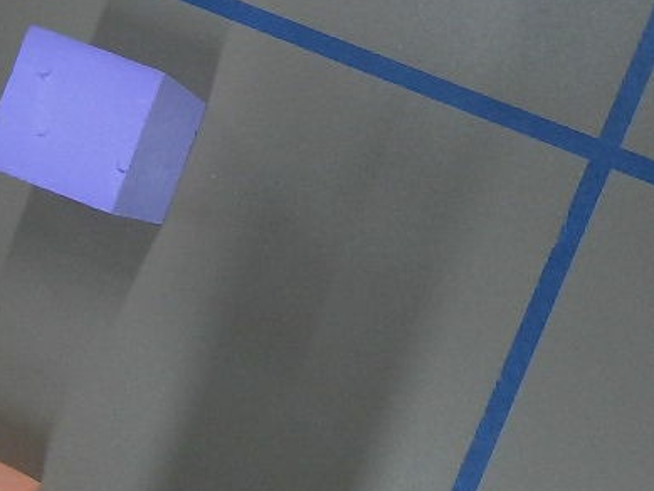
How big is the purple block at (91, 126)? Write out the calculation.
Physical size ≈ 8.0 cm
Opposite edges: (4, 93), (185, 161)
Size in pixels = √((185 − 4)² + (161 − 93)²) = 193 px
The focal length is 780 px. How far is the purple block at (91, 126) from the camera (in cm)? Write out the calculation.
Depth = focal length × physical size ÷ size in pixels = 780 × 8.0 ÷ 193 = 32.3 cm
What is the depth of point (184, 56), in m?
0.365
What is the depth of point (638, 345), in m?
0.334
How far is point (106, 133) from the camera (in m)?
0.304
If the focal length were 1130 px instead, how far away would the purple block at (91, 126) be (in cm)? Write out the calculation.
Depth = focal length × physical size ÷ size in pixels = 1130 × 8.0 ÷ 193 = 46.8 cm
